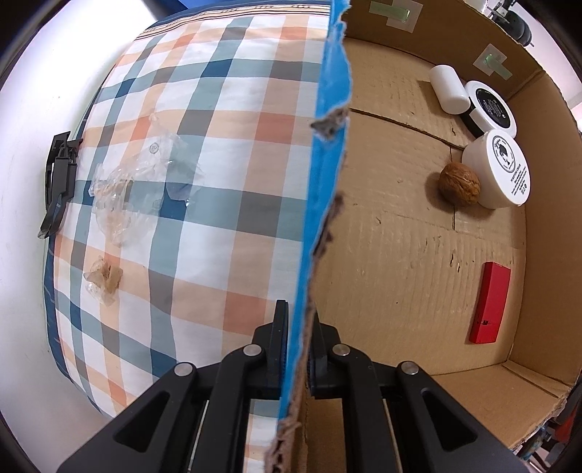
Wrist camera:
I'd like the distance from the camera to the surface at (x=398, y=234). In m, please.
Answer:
approx. 0.17 m
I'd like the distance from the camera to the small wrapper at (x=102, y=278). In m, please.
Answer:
approx. 0.15 m
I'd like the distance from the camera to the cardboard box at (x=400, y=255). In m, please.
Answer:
approx. 0.17 m
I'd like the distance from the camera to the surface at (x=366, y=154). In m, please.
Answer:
approx. 0.17 m
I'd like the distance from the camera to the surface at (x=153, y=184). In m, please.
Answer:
approx. 0.16 m
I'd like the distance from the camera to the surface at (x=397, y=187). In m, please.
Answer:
approx. 0.17 m
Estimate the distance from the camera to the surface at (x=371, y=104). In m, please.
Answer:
approx. 0.17 m
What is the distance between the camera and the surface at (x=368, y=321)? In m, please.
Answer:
approx. 0.16 m
